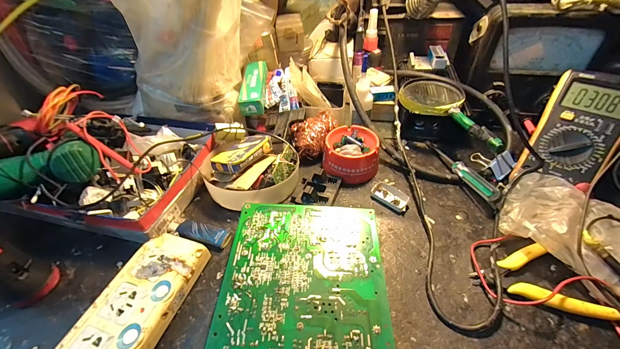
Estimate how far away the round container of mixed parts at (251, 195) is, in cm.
38.6
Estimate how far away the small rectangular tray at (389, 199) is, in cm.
36.9
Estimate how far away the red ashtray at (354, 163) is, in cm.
40.7
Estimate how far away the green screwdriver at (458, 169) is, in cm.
39.6
